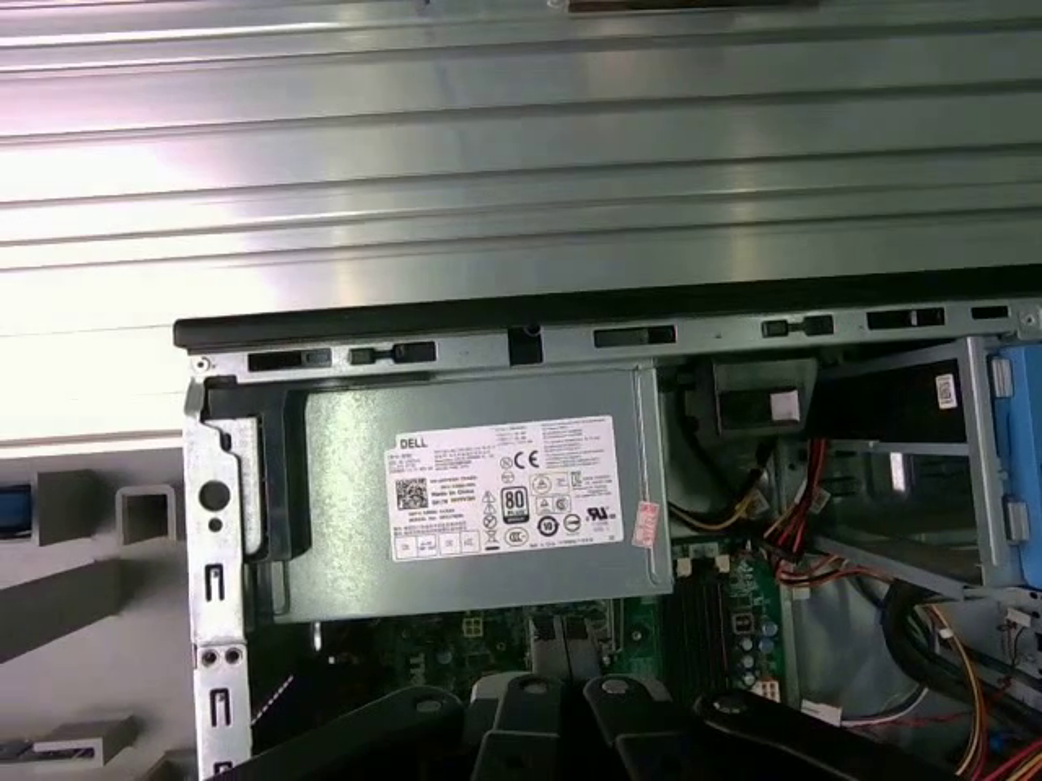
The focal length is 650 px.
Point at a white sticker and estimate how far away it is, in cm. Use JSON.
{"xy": [515, 487], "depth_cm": 21.5}
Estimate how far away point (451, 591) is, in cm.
21.3
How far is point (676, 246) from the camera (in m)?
0.384
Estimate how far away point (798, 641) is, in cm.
36.5
